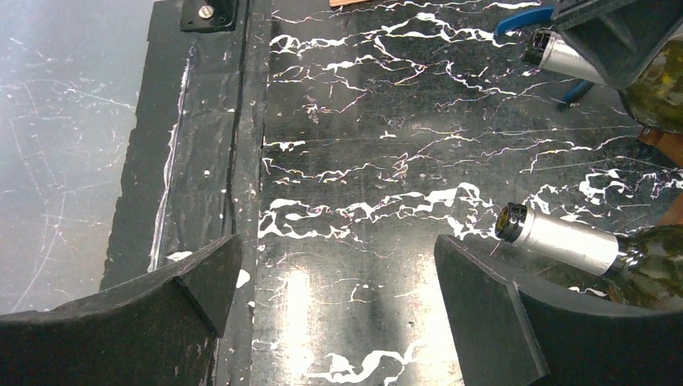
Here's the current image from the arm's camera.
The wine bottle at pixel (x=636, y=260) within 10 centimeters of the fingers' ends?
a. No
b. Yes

a

